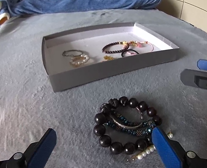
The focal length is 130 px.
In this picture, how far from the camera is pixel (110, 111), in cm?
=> 16.2
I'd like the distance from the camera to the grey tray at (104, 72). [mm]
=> 209
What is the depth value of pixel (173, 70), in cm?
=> 25.1
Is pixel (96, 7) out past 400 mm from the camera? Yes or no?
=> yes
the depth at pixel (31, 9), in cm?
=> 71.0
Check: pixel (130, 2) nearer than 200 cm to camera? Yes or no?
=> yes
